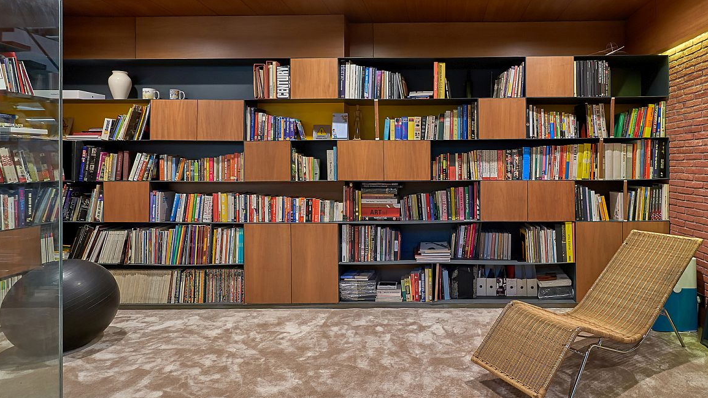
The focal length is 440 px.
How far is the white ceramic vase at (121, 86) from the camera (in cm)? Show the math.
Edges: (120, 70), (120, 99)
True span ≈ 26.7 cm
Apparent span = 99 - 70 = 29 px
Depth = focal length · true span / apparent span = 440 · 26.7 / 29 = 405.1 cm
